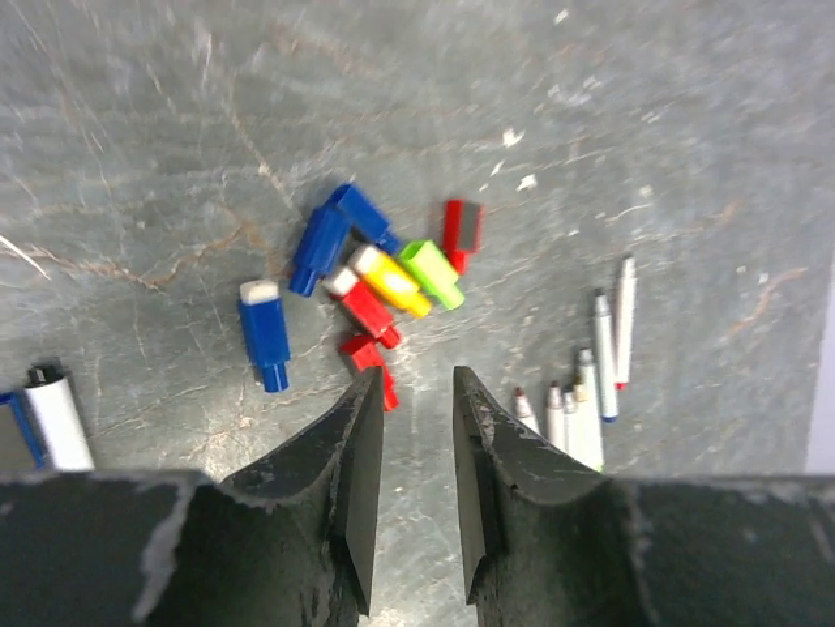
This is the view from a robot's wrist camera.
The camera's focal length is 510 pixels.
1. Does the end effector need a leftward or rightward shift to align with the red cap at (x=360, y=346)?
Left.
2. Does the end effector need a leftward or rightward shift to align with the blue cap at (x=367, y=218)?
Left.
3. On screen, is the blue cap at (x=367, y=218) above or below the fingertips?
Above.
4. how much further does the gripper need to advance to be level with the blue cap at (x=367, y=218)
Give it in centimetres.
About 7.4 cm.
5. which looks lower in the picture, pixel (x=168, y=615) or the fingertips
Pixel (x=168, y=615).
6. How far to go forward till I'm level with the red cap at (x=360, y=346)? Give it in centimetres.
About 3.9 cm.
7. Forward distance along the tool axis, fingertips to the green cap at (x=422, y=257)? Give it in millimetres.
About 74 mm.
